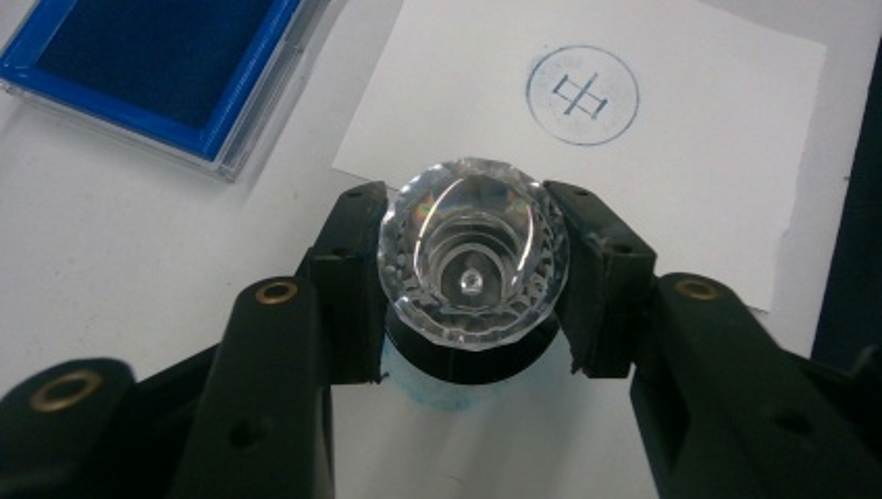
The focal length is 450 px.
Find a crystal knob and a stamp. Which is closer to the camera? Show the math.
Crystal knob: pixel (473, 254), depth ≈ 9.8 cm
Stamp: pixel (583, 90), depth ≈ 16.0 cm
Depths: 9.8 < 16.0
Answer: crystal knob
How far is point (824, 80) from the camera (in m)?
0.158
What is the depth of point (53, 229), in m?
0.155
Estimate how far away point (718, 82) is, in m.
0.160
